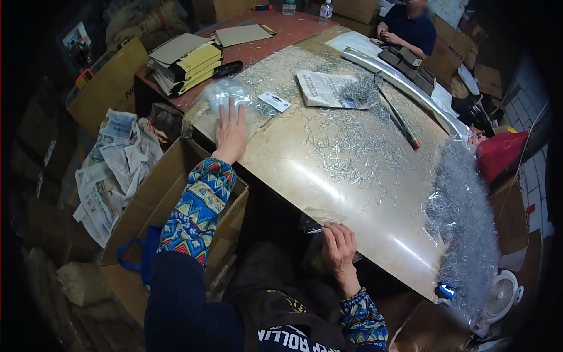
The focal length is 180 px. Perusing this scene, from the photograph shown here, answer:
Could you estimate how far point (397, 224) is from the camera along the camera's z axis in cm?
41.5

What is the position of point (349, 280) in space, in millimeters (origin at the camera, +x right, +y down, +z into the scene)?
(158, 239, 365)

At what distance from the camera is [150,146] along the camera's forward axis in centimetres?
63.0

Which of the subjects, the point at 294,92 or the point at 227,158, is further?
the point at 294,92

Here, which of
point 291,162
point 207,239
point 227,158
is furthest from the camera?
point 291,162

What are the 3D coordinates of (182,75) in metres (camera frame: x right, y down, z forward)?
(-0.376, -0.389, 0.505)

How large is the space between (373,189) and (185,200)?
0.46 meters

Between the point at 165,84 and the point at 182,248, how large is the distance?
64.9 cm

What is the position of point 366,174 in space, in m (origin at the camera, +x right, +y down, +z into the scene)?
(0.227, -0.019, 0.461)

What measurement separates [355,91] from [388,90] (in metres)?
0.23

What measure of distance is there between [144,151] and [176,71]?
38.3 centimetres

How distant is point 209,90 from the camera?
1.701 ft

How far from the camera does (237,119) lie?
43.7cm

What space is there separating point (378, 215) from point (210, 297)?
887mm

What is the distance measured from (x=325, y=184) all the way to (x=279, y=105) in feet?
0.92

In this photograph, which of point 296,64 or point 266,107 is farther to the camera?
point 296,64

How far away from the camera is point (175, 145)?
1.678 feet

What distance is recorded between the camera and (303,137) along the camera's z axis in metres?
0.49

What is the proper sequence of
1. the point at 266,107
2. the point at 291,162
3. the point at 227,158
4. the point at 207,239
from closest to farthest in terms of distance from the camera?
the point at 207,239 < the point at 227,158 < the point at 291,162 < the point at 266,107

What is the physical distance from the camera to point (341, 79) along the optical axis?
1.948ft

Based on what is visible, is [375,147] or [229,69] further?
[229,69]

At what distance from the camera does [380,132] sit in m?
0.52

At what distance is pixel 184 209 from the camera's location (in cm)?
29.8
